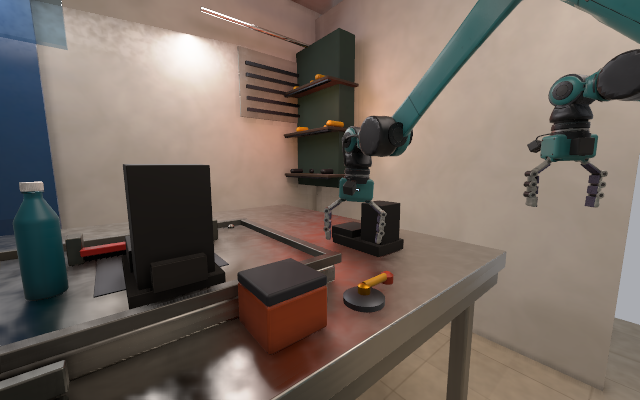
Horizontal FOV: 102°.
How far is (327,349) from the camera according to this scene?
0.418m

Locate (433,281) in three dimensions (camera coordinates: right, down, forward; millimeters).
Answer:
(288, 207, 659)

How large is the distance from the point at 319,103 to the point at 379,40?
0.715 metres

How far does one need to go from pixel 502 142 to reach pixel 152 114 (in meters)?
2.412

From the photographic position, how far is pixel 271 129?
2.587m

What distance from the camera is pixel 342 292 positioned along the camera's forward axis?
605mm

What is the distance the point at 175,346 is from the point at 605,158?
186.6 centimetres

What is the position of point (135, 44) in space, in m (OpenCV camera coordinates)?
(-1.314, -1.108, 1.852)

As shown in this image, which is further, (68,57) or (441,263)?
(68,57)

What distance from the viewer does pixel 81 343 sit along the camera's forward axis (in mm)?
358

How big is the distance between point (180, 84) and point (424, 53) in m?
1.876

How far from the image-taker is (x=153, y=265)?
445 millimetres

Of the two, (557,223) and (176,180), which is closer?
(176,180)

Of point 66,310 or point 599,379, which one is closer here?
point 66,310

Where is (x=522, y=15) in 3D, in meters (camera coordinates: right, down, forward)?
(1.127, -1.027, 1.448)

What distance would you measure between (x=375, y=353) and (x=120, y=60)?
2.361 meters

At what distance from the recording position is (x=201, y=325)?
1.507ft

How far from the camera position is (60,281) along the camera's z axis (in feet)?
1.663

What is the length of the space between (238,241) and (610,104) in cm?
178.0

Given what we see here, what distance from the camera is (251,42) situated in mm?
2375

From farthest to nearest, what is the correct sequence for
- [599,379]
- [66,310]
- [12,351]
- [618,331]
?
[618,331] → [599,379] → [66,310] → [12,351]

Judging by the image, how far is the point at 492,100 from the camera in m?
1.593

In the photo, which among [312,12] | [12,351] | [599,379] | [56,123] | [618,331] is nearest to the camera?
[12,351]
